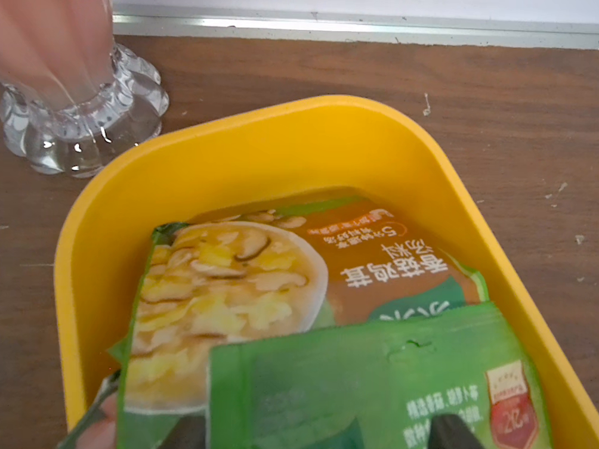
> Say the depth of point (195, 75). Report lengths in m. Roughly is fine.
0.29 m.
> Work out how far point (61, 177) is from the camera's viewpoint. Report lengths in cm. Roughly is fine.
24 cm.
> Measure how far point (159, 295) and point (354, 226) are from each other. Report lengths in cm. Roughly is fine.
8 cm.
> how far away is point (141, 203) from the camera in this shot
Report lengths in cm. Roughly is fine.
19 cm.
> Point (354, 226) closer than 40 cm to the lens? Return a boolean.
True
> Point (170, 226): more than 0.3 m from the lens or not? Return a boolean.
False
